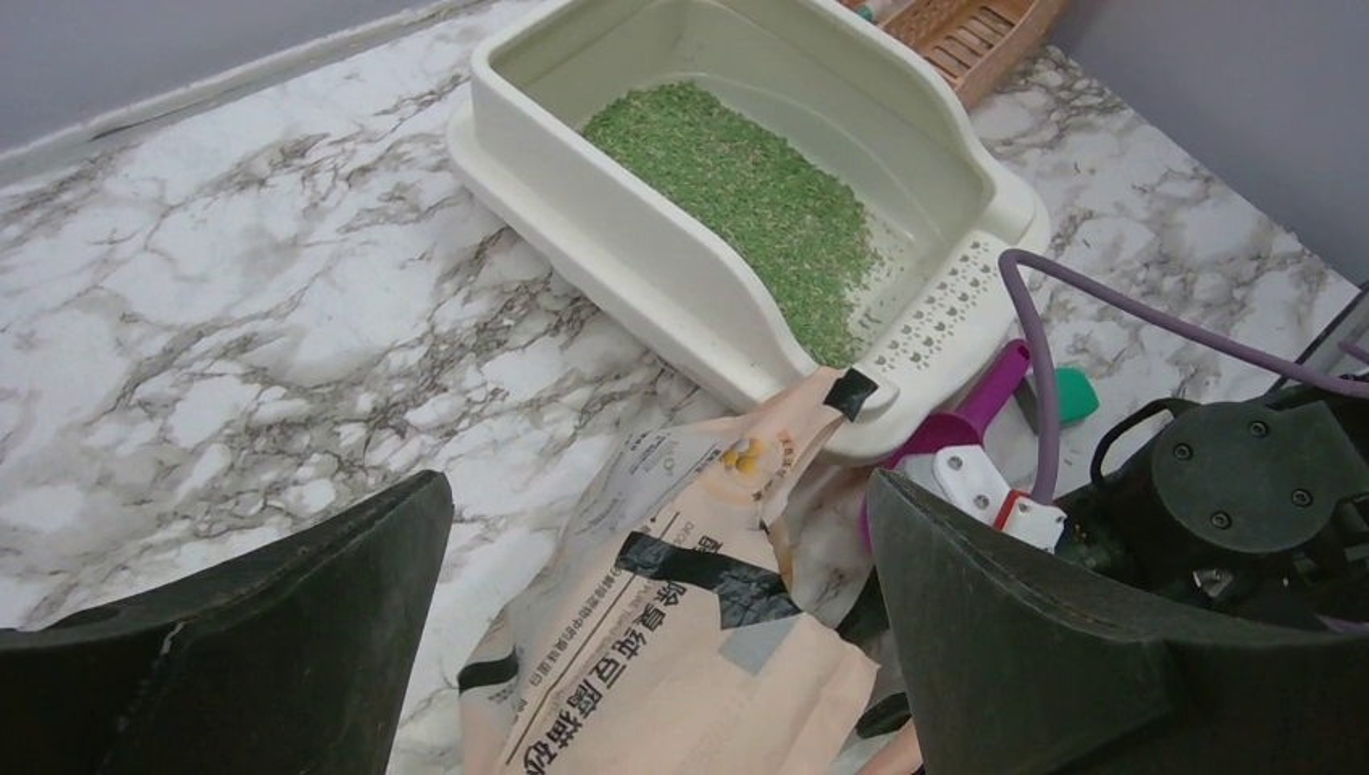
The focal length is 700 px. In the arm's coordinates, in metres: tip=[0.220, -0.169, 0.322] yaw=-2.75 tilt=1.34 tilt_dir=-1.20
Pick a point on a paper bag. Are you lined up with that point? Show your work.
Paper bag: pixel (653, 666)
Spot straight below the gripper: (625, 610)
Error right in the image ≈ 0.011 m
Error up in the image ≈ -0.022 m
Image right, in the arm's axes = (cos(yaw), sin(yaw)) = (cos(-2.75), sin(-2.75)) = (-0.924, -0.382)
Image up, in the arm's axes = (-sin(yaw), cos(yaw)) = (0.382, -0.924)
Move = error right · image right + error up · image up = 0.011 · (-0.924, -0.382) + (-0.022) · (0.382, -0.924) = (-0.019, 0.016) m
Goal = tip + move = (0.220, -0.169) + (-0.019, 0.016) = (0.201, -0.153) m
Length of the move = √((-0.019)² + 0.016²) = 0.025 m
Lined up (within 0.02 m)? 0.025 ≥ 0.02, so no
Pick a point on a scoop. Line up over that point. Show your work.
Scoop: pixel (953, 428)
Spot straight below the gripper: (625, 610)
Error right in the image ≈ 0.222 m
Error up in the image ≈ 0.144 m
Image right, in the arm's axes = (cos(yaw), sin(yaw)) = (cos(-2.75), sin(-2.75)) = (-0.924, -0.382)
Image up, in the arm's axes = (-sin(yaw), cos(yaw)) = (0.382, -0.924)
Move = error right · image right + error up · image up = 0.222 · (-0.924, -0.382) + 0.144 · (0.382, -0.924) = (-0.150, -0.218) m
Goal = tip + move = (0.220, -0.169) + (-0.150, -0.218) = (0.070, -0.387) m
Length of the move = √((-0.150)² + (-0.218)²) = 0.265 m
Lined up to begin with (within 0.02 m)? 0.265 ≥ 0.02, so no
